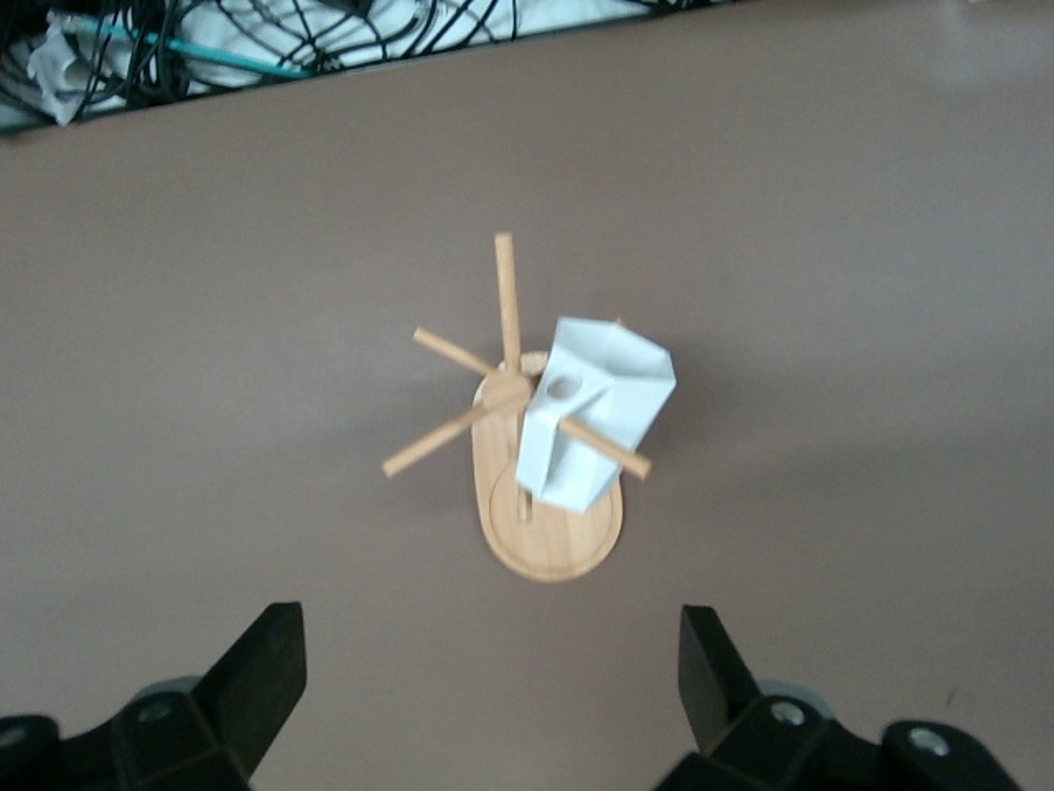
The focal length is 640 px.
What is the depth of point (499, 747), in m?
0.637
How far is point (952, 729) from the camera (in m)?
0.098
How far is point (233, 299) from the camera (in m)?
0.638
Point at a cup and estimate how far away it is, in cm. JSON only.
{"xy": [596, 416], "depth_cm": 37.1}
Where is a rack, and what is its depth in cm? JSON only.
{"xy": [557, 541], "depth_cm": 61.6}
